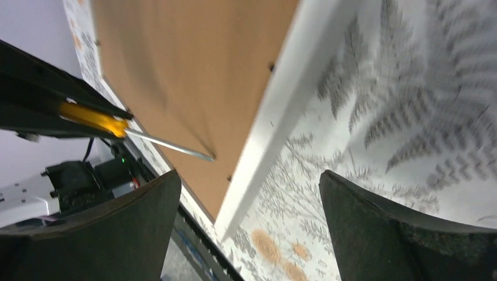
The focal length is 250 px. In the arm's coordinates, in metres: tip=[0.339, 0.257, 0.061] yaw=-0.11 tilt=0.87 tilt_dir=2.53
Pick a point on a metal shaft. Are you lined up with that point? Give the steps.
Metal shaft: pixel (132, 132)
Going straight down, the gripper lands at: (306, 142)
Offset right in the picture ≈ -0.152 m
Offset up in the picture ≈ -0.020 m (measured in the arm's xy plane; from this camera angle, the point appears above the landing spot)
Picture right, in the arm's axes = (cos(yaw), sin(yaw)) = (cos(-0.11), sin(-0.11)) = (0.994, -0.110)
Picture up, in the arm's axes = (-sin(yaw), cos(yaw)) = (0.110, 0.994)
Move = offset right * picture right + offset up * picture up = -0.152 * (0.994, -0.110) + (-0.020) * (0.110, 0.994) = (-0.153, -0.003) m
New position = tip + move = (0.339, 0.257) + (-0.153, -0.003) = (0.186, 0.254) m
Distance to move = sqrt((-0.153)^2 + (-0.003)^2) = 0.153 m
Lined up (within 0.02 m)? 0.153 >= 0.02, so no
